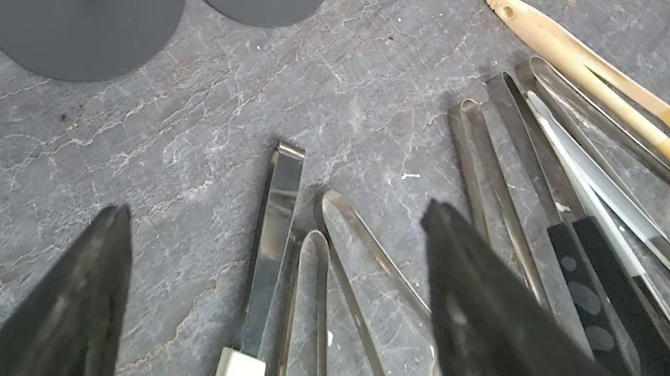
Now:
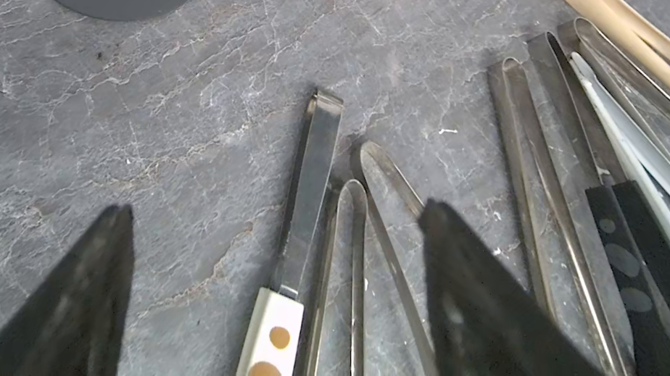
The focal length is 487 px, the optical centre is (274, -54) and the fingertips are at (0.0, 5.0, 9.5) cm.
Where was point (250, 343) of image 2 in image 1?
out of view
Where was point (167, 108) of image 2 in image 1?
[130, 167]
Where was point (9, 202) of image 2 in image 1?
out of view
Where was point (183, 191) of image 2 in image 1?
[145, 252]
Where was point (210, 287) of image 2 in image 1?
[173, 349]
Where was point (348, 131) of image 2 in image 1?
[311, 181]
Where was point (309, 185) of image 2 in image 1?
[273, 236]
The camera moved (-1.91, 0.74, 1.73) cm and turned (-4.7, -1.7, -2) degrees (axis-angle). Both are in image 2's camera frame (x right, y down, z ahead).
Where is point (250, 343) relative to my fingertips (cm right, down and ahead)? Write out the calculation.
Same point in image 1: out of view, so can't triangulate
Depth ≈ 24.8 cm
Right of the camera ≈ -1.2 cm
Down from the camera ≈ 18.9 cm
From the fingertips = (right, down, depth) - fingertips = (-1.2, 18.9, 24.8) - (0.0, 5.0, 9.5) = (-1.2, 13.9, 15.3) cm
Between the fingers? no
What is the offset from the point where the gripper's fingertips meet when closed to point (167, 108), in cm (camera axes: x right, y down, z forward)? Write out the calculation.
Same point in image 1: (130, 167)
Lens distortion: small
Corrected for the turn = (130, 167) rotated by (4.7, 1.7, 2) degrees = (143, 114)
Parallax in x = 143 - 167 = -24 px
Pixels from centre = 143 - 274 = -131 px
Depth = (focal length * move right - pixels from centre * move ahead) / parallax = (487 * (-1.91) - (-131) * 1.73) / (-24) = (-930.17 - (-226.63)) / (-24) = -703.54 / (-24) = 29.3 cm
Right of the camera ≈ -6.4 cm
Down from the camera ≈ 9.1 cm
From the fingertips = (right, down, depth) - fingertips = (-6.4, 9.1, 29.3) - (0.0, 5.0, 9.5) = (-6.4, 4.1, 19.8) cm
Between the fingers? no
